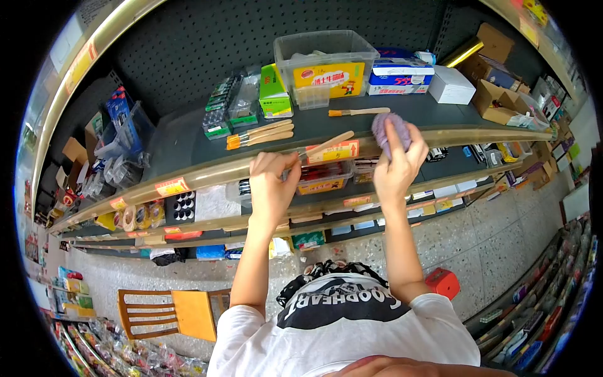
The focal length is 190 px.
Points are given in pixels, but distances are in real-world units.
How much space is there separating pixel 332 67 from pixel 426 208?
142.8 cm

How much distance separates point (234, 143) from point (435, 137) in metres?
0.413

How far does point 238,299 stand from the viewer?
1.065 ft

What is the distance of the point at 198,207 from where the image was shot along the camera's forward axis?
66.1 cm

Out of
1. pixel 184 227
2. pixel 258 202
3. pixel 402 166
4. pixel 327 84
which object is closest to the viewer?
pixel 402 166

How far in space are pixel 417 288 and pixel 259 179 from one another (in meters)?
0.363

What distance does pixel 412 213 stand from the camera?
4.294ft

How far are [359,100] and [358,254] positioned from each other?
1.267 meters

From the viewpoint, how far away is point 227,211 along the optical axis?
0.654 m

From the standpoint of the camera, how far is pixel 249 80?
1.433 feet

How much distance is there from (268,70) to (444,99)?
0.433 metres

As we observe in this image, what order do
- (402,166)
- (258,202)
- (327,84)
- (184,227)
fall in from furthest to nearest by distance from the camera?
1. (184,227)
2. (327,84)
3. (258,202)
4. (402,166)

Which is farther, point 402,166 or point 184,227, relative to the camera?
point 184,227

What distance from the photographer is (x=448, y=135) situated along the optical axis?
32.9cm

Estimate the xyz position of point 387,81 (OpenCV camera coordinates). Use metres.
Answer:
(0.167, -0.240, 0.347)

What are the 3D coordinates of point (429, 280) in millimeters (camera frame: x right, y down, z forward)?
(1035, 777, 1309)

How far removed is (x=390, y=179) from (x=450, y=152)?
603mm

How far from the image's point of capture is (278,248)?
3.713ft

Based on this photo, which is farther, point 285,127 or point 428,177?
point 428,177

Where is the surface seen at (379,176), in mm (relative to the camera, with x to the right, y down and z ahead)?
(112, -24, 301)

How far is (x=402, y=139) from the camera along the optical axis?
27.2cm

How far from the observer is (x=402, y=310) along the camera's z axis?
230mm

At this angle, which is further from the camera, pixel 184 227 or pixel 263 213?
pixel 184 227
